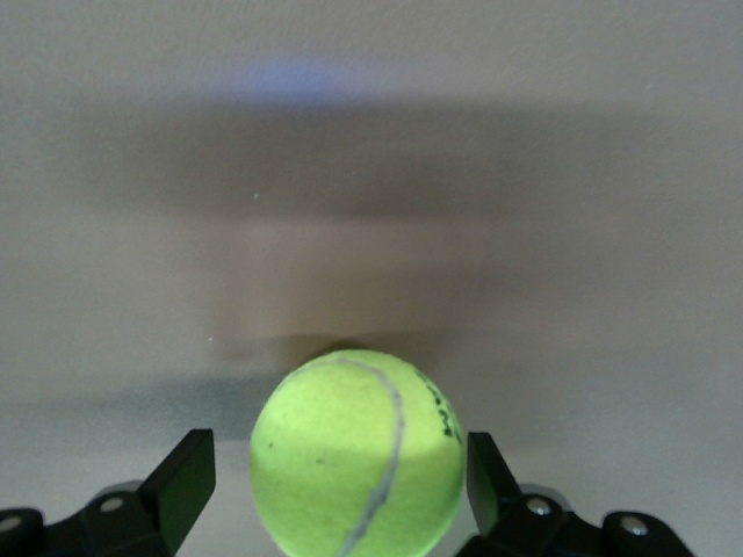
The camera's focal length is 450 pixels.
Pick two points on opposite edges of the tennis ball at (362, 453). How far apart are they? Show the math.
Real size ≈ 6.4 cm
Edge pixels: (249, 453), (463, 453)
Size in pixels = 463 - 249 = 214 px
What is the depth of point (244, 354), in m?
0.153
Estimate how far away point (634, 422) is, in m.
0.203
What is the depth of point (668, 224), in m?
0.155
